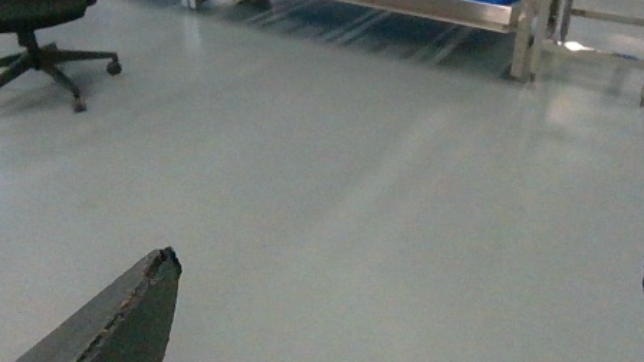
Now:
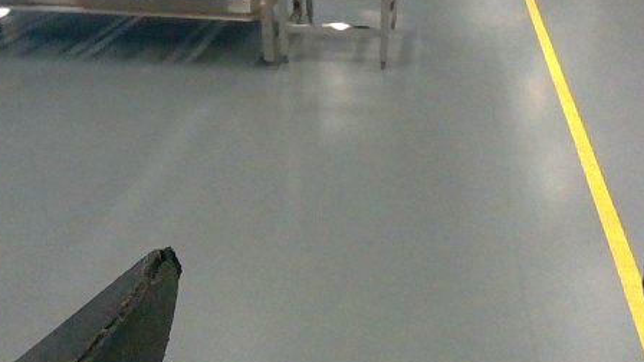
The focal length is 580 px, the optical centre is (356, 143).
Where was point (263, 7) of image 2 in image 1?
[522, 21]
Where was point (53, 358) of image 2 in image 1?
on the gripper
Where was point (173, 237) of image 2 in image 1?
[399, 242]
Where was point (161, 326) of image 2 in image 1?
on the gripper
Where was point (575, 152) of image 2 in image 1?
out of view
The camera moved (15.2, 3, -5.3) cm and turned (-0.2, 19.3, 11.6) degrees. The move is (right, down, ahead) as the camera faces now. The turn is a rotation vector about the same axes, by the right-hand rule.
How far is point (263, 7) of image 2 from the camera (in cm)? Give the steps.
In image 1: (522, 21)
Lens distortion: small
With the camera's turn undone = (522, 21) rotated by (0.2, -19.3, -11.6) degrees = (297, 12)
Shift in x = 297 - 263 = 34 px
Pixels from centre = 297 - 356 = -59 px
Depth = (focal length * move right - pixels from centre * move ahead) / shift = (580 * 15.2 - (-59) * (-5.3)) / 34 = (8816 - 312.7) / 34 = 8503.3 / 34 = 250.1 cm
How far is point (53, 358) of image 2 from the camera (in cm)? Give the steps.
In image 1: it moves with the camera, so can't triangulate
Estimated depth ≈ 7.1 cm
